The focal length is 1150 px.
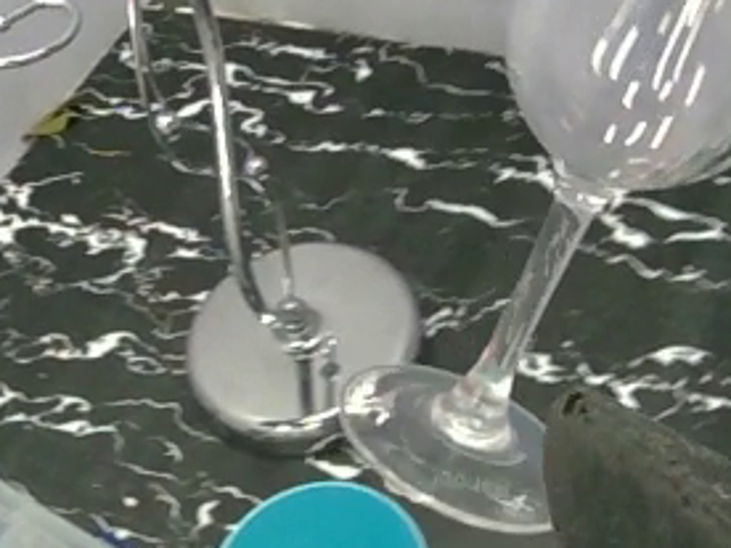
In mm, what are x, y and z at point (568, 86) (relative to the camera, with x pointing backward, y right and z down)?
(-256, 43, -41)

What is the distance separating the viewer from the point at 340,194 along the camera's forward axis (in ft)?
2.56

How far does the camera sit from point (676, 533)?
0.11 meters

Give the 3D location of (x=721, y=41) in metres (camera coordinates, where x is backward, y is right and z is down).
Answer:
(-0.244, 0.072, -0.048)

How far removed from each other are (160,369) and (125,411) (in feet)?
0.12

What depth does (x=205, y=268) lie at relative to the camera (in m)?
0.76

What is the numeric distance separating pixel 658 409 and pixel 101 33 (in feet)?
1.81

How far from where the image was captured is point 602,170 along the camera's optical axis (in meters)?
0.26

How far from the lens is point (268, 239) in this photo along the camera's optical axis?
0.77 meters

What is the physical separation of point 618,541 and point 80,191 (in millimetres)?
747

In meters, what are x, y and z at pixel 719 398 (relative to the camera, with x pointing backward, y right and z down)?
(-0.628, 0.183, 0.065)

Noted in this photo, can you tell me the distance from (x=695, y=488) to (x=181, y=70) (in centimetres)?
83.3

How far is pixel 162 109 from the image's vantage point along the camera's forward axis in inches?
34.15

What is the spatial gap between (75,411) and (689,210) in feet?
1.29

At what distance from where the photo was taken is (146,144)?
85.1 cm

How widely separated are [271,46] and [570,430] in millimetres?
784

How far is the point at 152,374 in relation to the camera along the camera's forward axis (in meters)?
0.71

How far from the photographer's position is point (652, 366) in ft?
2.13
